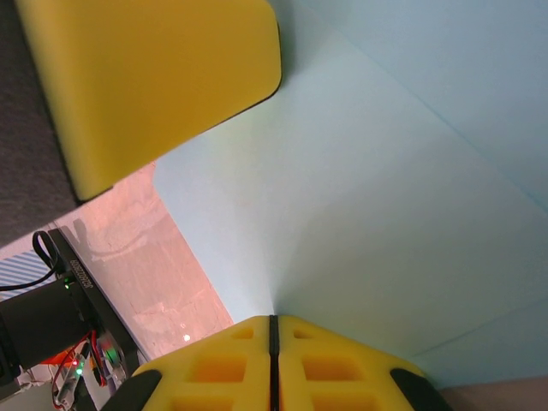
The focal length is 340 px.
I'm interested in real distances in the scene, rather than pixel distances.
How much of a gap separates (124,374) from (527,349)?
0.289 m

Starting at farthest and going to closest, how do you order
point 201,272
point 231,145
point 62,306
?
point 62,306, point 201,272, point 231,145

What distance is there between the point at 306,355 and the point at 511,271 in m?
0.040

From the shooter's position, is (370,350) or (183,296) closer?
(370,350)

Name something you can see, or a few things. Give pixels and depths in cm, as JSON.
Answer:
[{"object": "sheet", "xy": [386, 197], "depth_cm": 5.8}]

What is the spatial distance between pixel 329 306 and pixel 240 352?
2.3cm

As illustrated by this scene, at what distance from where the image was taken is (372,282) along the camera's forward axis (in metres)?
0.066

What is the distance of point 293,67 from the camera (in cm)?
6.4

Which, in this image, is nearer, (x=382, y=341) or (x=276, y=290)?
(x=382, y=341)

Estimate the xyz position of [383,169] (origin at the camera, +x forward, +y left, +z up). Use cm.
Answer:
(5.7, -1.9, 0.6)

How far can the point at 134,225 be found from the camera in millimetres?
164

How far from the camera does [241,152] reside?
84 mm

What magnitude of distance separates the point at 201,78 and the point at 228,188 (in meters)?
0.046

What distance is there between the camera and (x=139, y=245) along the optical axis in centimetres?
16.7

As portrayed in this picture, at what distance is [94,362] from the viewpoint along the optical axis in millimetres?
313

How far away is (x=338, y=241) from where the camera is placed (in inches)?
2.73

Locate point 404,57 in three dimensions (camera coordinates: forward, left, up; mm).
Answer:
(49, -20, 22)

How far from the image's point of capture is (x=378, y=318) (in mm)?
68
